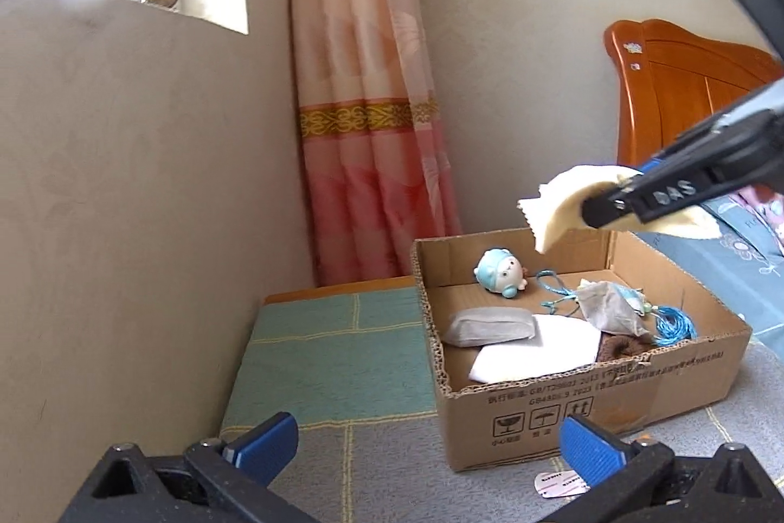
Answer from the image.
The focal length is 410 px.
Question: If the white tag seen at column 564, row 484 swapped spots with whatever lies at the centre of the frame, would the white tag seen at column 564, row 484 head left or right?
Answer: left

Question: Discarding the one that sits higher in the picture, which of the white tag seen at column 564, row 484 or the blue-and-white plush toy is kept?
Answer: the white tag

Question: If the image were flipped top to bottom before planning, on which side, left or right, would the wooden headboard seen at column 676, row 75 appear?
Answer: right

